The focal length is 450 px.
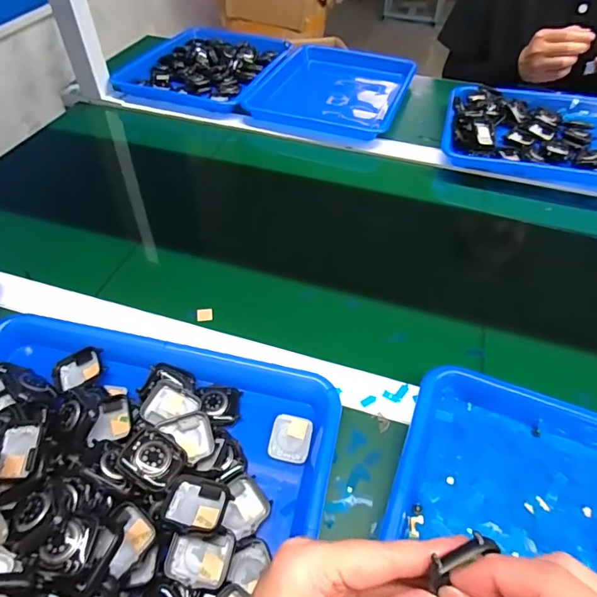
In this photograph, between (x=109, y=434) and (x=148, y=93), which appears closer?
(x=109, y=434)

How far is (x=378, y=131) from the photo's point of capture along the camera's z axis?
0.69m

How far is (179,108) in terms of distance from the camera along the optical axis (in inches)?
29.99

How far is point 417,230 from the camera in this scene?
1.01m

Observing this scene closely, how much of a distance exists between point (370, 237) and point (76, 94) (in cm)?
65.7

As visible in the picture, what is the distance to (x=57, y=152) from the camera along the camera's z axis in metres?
0.75

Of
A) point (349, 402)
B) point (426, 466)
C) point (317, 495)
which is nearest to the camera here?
point (317, 495)

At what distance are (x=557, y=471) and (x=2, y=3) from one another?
1566mm

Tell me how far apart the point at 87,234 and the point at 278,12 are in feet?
4.37

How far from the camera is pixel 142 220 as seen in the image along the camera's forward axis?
0.96m

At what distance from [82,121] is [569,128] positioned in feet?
2.64

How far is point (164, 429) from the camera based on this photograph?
1.141ft

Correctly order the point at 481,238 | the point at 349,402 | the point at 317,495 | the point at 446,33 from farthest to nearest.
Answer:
the point at 481,238, the point at 446,33, the point at 349,402, the point at 317,495

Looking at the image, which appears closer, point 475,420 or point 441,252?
point 475,420

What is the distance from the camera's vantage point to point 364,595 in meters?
0.23

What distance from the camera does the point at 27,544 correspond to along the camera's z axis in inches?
11.01

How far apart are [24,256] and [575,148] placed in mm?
903

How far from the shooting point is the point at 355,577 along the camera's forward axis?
8.07 inches

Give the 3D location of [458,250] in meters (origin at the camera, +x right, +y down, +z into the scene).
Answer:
(0.374, -0.111, 1.040)

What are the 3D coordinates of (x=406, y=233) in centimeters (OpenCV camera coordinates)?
(24.8, -14.8, 102.4)

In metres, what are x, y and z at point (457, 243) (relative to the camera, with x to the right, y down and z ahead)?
(0.369, -0.128, 1.034)

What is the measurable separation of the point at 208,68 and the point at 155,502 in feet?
2.47

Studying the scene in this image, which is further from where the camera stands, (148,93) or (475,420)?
(148,93)
